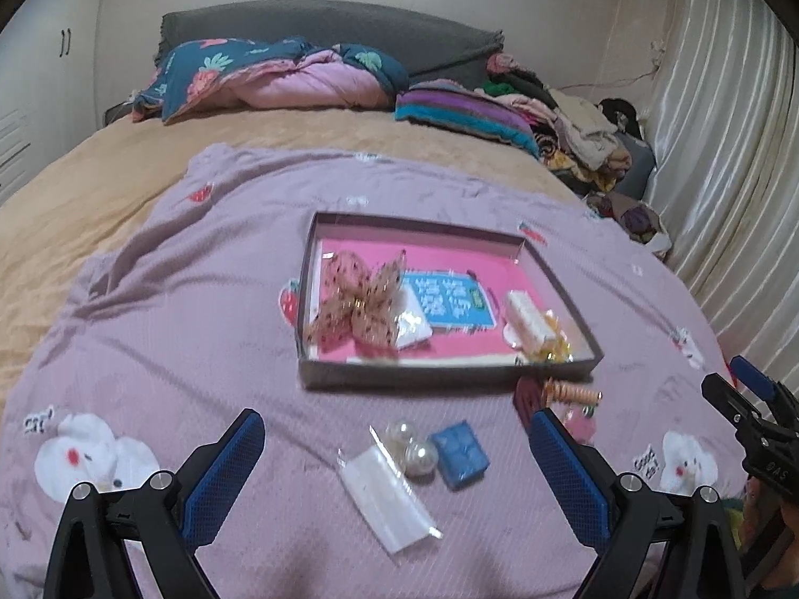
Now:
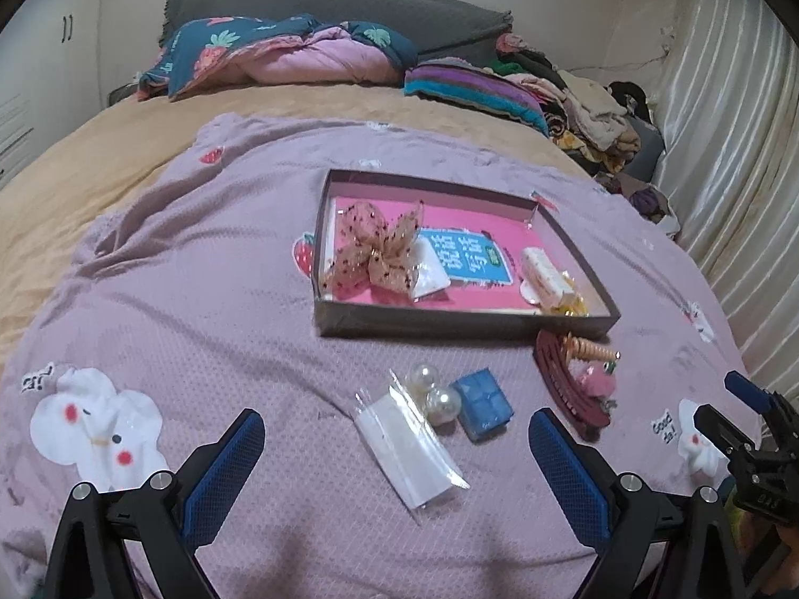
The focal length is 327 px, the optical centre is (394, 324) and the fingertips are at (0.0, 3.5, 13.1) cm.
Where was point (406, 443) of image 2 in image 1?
[385, 495]
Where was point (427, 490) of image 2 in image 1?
[405, 537]
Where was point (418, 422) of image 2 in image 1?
[395, 477]
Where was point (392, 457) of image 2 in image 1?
[372, 506]
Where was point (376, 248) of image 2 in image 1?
[359, 299]
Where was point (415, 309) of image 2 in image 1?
[396, 364]
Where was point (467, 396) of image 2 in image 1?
[445, 449]
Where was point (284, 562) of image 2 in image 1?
out of view
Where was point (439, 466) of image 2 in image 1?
[415, 517]
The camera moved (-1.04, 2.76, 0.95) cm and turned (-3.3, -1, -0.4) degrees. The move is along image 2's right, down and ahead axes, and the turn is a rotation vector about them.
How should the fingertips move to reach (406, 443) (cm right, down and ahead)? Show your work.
Match in image 1: (385, 495)
Lens distortion: too large to triangulate
Depth ~ 18.3 cm
Right of the camera ~ 0.7 cm
Down from the camera ~ 7.0 cm
From the fingertips = (right, down, depth) - fingertips = (0.7, 7.0, 18.3) - (0.0, 3.5, 13.1) = (0.7, 3.5, 5.2) cm
Between the fingers? no
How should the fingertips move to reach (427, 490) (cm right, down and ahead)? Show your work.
Match in image 1: (405, 537)
Lens distortion: too large to triangulate
Depth ~ 17.0 cm
Right of the camera ~ 1.9 cm
Down from the camera ~ 9.5 cm
From the fingertips = (right, down, depth) - fingertips = (1.9, 9.5, 17.0) - (0.0, 3.5, 13.1) = (1.9, 6.0, 3.9) cm
Between the fingers? no
